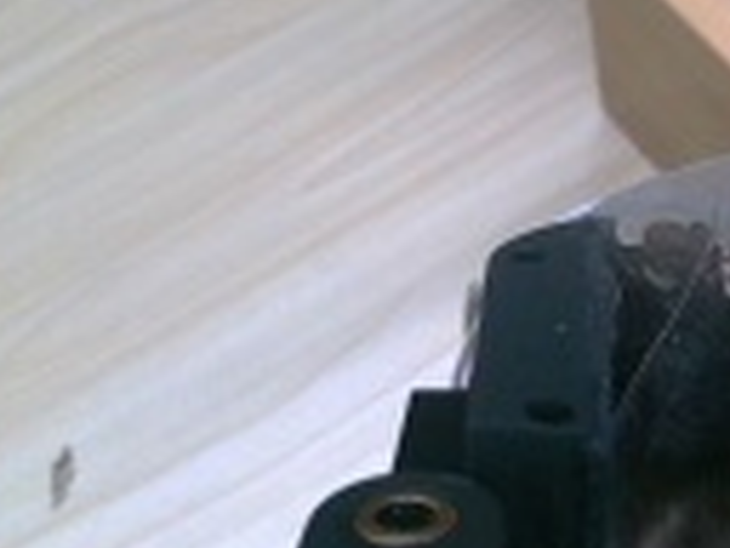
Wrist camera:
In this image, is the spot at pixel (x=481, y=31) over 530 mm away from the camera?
No
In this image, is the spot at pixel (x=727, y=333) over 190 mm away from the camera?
No
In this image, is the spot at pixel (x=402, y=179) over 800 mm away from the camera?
No
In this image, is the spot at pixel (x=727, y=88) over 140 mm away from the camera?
Yes
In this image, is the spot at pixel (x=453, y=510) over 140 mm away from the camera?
No
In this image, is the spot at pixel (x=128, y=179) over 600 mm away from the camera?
No
